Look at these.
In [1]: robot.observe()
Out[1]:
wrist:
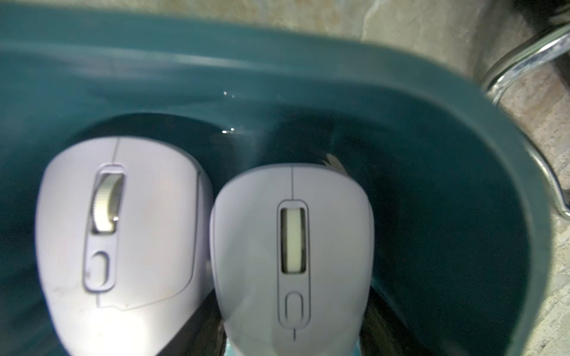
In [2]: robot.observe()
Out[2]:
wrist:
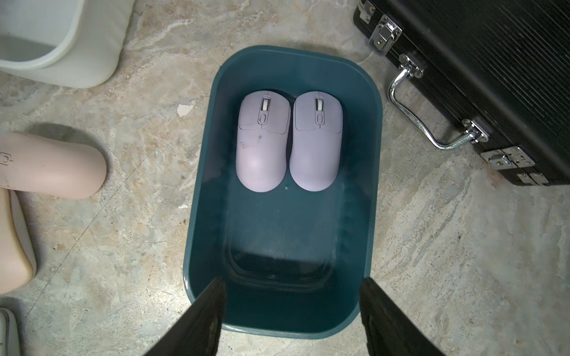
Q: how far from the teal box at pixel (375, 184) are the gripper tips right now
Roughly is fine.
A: around 5 inches
